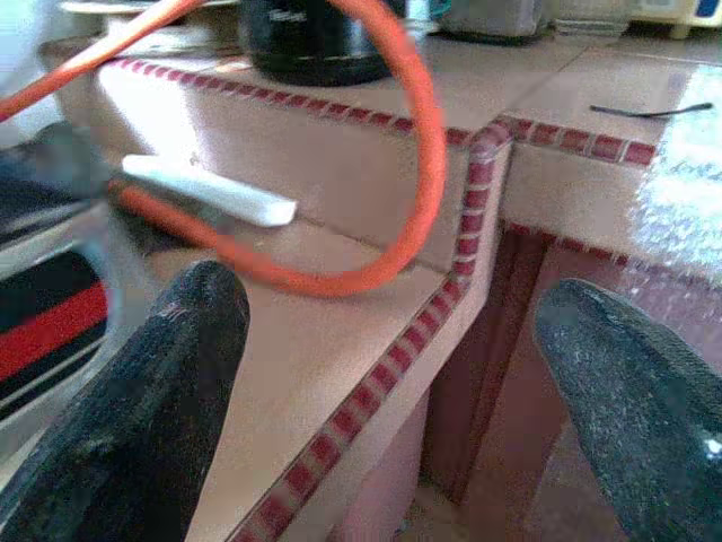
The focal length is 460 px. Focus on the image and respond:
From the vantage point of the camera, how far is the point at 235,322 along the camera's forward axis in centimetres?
9.2

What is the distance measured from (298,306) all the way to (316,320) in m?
0.020

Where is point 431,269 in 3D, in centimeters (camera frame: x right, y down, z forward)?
(5.0, -0.1, 35.5)

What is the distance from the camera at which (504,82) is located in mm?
408

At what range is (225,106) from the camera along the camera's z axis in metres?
0.403

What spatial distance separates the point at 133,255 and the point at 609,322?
0.240 metres

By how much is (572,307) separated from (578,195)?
9.89 inches

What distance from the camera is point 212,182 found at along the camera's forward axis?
1.421 feet

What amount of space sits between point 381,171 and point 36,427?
10.05 inches

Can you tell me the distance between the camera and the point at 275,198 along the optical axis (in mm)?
409

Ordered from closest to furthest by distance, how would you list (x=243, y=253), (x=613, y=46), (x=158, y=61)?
(x=243, y=253), (x=158, y=61), (x=613, y=46)

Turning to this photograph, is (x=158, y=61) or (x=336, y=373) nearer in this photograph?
(x=336, y=373)

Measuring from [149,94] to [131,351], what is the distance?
473mm

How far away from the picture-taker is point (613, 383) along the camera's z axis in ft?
0.247

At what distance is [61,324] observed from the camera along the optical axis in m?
0.218

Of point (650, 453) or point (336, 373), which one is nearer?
point (650, 453)

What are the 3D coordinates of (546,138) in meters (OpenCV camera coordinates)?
(0.123, -0.091, 0.310)

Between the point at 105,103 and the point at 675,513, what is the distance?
0.604 m

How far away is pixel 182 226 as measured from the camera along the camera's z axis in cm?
34.2

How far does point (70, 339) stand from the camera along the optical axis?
221 millimetres

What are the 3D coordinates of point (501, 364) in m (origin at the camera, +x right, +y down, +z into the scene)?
(0.148, 0.103, 0.501)

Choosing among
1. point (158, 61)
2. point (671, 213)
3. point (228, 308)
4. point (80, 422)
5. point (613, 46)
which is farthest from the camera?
point (613, 46)

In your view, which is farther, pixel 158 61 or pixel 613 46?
pixel 613 46
